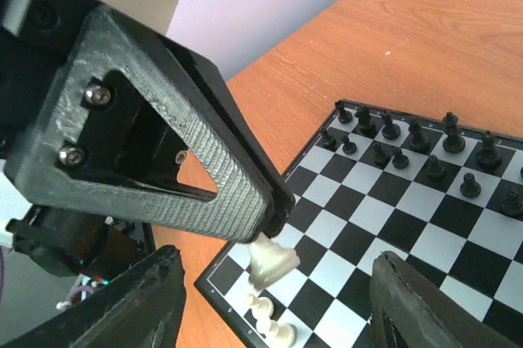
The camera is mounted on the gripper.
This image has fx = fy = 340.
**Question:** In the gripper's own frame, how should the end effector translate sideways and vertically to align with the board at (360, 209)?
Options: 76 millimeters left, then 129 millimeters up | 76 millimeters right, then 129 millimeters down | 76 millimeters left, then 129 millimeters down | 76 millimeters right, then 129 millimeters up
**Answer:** 76 millimeters right, then 129 millimeters down

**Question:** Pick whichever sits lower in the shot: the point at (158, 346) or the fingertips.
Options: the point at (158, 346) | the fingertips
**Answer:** the point at (158, 346)

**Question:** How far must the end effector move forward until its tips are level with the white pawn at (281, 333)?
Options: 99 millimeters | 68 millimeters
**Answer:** 99 millimeters

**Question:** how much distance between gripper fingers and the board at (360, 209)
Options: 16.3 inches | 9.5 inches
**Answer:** 9.5 inches

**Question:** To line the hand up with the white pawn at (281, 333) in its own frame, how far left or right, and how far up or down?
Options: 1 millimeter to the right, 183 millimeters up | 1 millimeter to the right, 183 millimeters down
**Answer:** 1 millimeter to the right, 183 millimeters down

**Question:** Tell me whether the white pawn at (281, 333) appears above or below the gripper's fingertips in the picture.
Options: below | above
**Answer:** below

